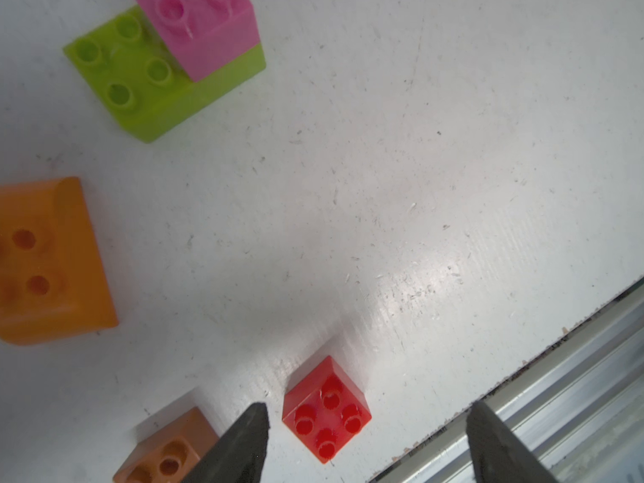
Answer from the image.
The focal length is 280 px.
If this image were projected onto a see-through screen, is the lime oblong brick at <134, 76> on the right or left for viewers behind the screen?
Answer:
right
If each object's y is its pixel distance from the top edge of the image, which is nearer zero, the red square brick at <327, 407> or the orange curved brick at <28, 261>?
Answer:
the orange curved brick
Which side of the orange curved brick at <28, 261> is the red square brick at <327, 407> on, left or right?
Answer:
right
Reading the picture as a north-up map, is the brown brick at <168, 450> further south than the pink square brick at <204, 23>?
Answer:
yes
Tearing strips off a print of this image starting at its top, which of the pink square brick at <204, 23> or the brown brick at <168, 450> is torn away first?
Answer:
the pink square brick
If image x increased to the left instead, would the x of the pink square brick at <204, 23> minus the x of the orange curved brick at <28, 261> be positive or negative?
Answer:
negative
